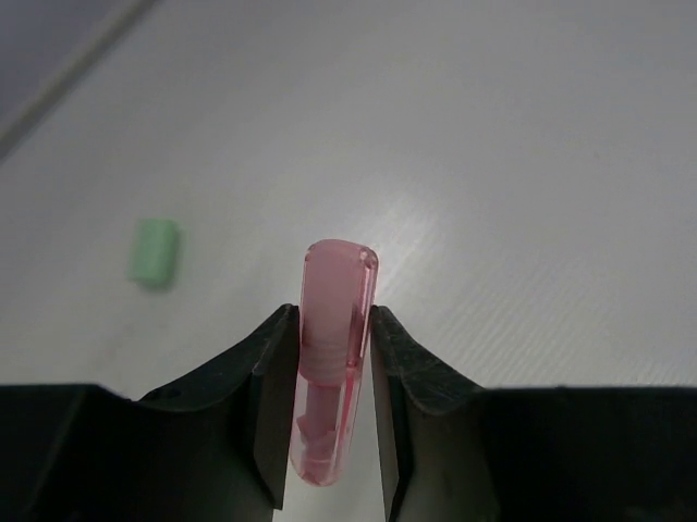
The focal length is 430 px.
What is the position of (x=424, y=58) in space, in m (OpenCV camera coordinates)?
(0.050, -0.145, 0.293)

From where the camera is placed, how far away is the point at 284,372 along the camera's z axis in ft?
0.348

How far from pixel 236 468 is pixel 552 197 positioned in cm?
25.0

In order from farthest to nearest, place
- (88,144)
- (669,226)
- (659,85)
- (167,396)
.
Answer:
(88,144) > (659,85) > (669,226) > (167,396)

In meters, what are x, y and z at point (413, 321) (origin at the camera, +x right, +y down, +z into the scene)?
(0.036, 0.031, 0.248)

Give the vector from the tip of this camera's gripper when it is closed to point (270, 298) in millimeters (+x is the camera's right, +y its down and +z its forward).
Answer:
(-43, 3, 111)

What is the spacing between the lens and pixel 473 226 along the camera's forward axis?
10.20 inches

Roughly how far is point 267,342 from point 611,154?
0.256m

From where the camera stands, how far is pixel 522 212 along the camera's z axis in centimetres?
25.8

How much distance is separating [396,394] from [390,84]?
0.262m

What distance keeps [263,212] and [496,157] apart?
153 millimetres

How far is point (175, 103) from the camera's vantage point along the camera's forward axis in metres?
0.303

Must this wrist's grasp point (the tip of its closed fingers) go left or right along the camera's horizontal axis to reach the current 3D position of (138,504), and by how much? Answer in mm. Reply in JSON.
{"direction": "left", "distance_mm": 16}

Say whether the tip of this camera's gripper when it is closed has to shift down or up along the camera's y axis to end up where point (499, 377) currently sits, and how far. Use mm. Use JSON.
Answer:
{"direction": "down", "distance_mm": 45}

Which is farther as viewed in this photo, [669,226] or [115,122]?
[115,122]

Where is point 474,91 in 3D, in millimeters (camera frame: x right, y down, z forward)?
(82, -117, 282)

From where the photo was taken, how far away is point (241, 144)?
29.0cm

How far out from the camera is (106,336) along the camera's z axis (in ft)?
0.867

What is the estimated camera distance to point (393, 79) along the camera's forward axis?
291mm

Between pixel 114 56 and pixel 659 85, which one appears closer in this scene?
pixel 659 85

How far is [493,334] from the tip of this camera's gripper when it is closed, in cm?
12.9

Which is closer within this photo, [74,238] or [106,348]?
[106,348]

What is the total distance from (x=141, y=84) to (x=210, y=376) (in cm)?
30.4

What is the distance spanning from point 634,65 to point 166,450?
343 millimetres

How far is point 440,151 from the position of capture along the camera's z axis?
0.274 m

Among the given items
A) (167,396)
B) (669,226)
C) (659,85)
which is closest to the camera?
(167,396)

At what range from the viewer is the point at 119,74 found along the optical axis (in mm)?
316
